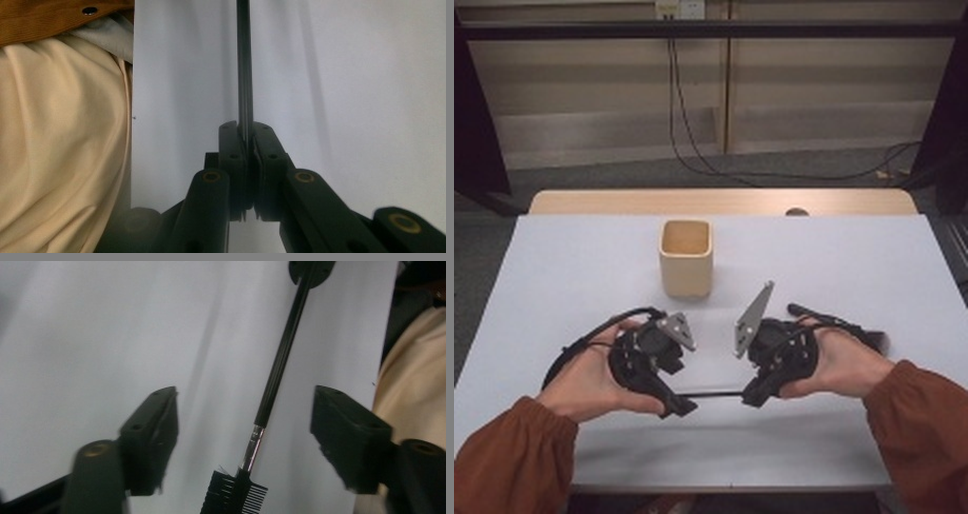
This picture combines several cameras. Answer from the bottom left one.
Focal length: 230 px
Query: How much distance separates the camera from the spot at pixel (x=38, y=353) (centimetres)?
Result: I'd say 15.9 cm.
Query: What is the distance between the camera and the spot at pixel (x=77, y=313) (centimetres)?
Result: 16.8 cm.
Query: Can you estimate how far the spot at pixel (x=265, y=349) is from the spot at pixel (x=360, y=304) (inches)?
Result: The distance is about 3.8 in.
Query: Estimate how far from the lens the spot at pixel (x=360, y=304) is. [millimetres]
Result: Looks like 194 mm.
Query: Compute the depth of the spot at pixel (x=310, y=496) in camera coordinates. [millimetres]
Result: Roughly 160 mm.
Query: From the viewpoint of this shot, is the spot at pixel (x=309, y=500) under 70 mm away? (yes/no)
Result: No
